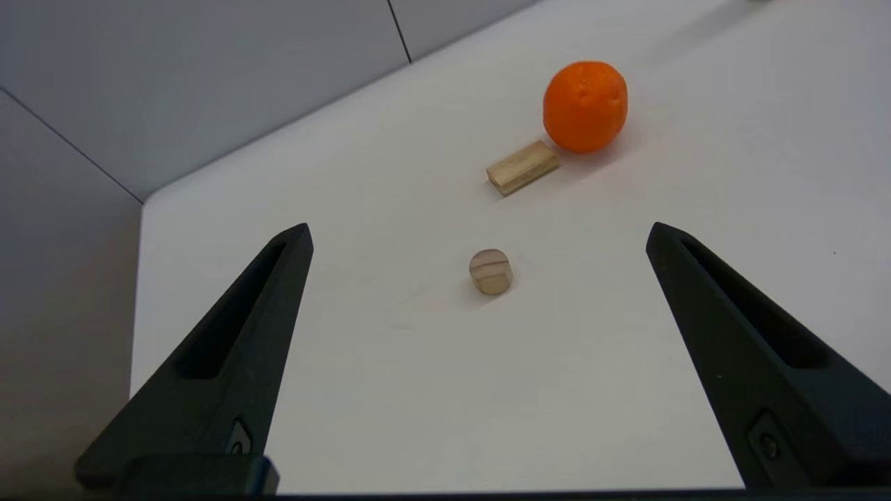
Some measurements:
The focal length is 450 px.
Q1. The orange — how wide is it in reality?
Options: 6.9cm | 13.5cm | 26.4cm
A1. 6.9cm

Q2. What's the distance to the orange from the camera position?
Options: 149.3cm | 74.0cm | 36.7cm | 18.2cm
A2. 36.7cm

